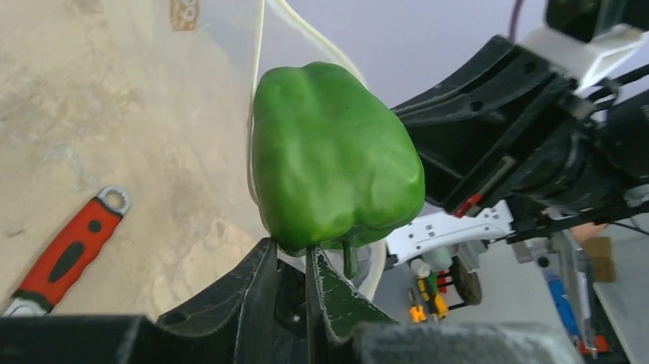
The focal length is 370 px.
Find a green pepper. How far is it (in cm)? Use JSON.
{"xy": [338, 171], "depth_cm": 13.9}
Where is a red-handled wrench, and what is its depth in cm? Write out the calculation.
Pixel: (72, 251)
Endpoints: (51, 242), (84, 269)
Apparent size = sqrt((84 - 51)^2 + (269 - 242)^2) = 43 px
True size ≈ 3.4 cm
Depth = focal length * true size / apparent size = 370 * 3.4 / 43 = 29.3 cm
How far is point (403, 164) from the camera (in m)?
0.146
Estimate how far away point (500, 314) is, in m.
2.402
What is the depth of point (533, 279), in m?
2.347
